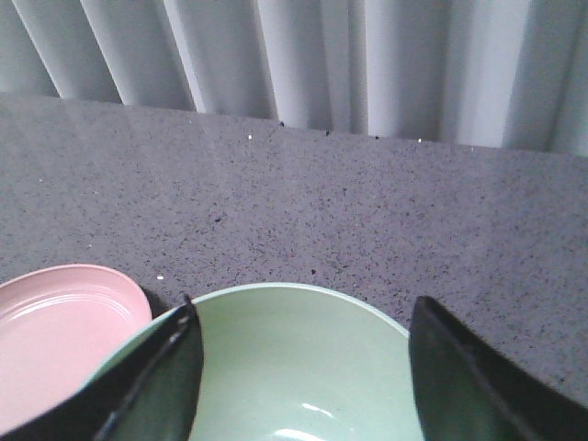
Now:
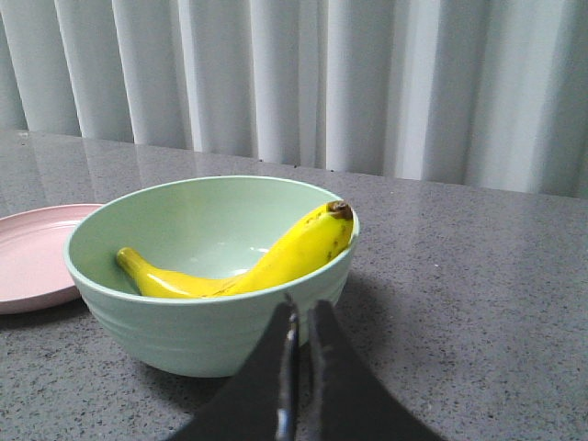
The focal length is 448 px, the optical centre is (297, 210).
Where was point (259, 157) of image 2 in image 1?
[279, 118]
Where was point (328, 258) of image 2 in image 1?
out of view
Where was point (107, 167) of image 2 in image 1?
[93, 157]
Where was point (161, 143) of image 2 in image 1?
[155, 100]
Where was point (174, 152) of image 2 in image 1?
[171, 115]
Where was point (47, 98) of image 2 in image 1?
[9, 51]
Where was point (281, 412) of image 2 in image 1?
on the gripper
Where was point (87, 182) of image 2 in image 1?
[71, 188]
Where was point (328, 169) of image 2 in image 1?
[371, 135]
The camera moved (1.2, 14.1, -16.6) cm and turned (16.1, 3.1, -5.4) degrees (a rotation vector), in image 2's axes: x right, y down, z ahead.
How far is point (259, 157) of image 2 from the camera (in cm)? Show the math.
Match in image 1: (279, 118)
Lens distortion: small
Corrected for the turn = (279, 118) rotated by (-16.1, -3.1, 5.4) degrees = (258, 243)
Parallax in y = 243 − 157 = 86 px
Pixels from centre = 243 − 210 = 33 px
Depth = (focal length × move down − pixels from centre × move ahead) / parallax = (448 × 14.1 − 33 × (-16.6)) / 86 = (6316.8 − (-547.8)) / 86 = 6864.6 / 86 = 79.8 cm
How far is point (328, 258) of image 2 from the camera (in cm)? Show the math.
Match in image 1: out of view, so can't triangulate
Depth ≈ 27.4 cm
